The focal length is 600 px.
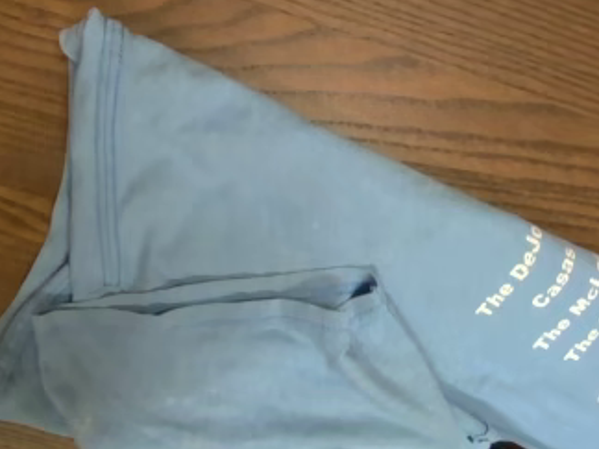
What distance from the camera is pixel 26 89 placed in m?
0.278

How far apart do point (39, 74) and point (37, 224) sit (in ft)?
0.241

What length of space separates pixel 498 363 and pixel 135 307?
0.196m

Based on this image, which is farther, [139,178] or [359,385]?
[359,385]

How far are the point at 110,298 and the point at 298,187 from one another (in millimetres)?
109

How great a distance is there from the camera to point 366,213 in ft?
1.020

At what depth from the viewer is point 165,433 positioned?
0.296 m

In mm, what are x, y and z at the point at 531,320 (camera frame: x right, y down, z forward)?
(119, 51, 337)

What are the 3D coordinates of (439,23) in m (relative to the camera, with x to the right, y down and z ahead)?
(0.069, -0.103, 0.328)

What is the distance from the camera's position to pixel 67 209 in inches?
11.10

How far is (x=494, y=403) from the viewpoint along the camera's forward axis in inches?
13.48

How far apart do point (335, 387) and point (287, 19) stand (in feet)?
0.618

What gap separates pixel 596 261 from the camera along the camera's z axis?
1.104 feet

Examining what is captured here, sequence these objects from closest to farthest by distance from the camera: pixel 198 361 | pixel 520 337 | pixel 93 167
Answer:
pixel 93 167
pixel 198 361
pixel 520 337

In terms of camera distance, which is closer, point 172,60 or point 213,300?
point 172,60

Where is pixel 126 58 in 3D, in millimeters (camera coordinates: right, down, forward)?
(-80, -77, 270)

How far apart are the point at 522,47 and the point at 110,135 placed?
21.8cm

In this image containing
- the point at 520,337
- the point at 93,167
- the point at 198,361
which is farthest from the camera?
the point at 520,337

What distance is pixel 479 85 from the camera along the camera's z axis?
0.335 metres

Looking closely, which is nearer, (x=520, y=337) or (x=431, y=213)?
(x=431, y=213)

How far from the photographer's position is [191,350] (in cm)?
29.8

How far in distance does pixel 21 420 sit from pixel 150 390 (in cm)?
6.6

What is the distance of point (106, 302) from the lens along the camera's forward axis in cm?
28.4
